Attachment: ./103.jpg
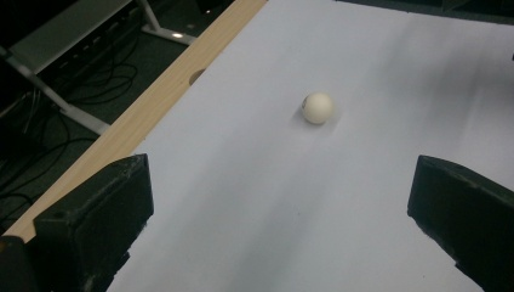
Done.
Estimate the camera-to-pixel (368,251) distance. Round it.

approx. 26cm

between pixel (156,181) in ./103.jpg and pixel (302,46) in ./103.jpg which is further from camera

pixel (302,46) in ./103.jpg

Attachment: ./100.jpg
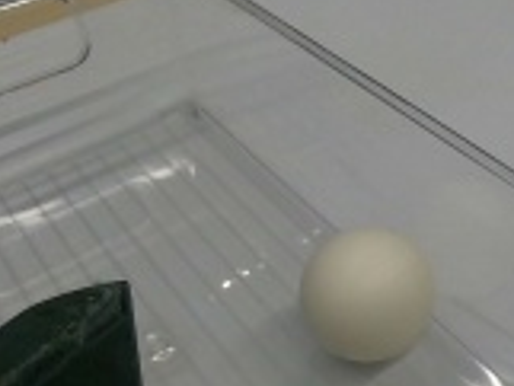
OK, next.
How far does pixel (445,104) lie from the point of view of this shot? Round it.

approx. 32cm

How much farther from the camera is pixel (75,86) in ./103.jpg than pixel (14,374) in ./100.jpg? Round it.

151cm

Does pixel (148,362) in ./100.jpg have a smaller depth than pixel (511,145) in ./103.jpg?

yes

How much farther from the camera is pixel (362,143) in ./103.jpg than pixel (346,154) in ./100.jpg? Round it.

8cm

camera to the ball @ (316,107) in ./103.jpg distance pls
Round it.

approx. 32cm

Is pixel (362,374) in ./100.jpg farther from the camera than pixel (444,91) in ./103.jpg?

no

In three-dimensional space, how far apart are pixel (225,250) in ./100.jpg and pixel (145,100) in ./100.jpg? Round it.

approx. 11cm

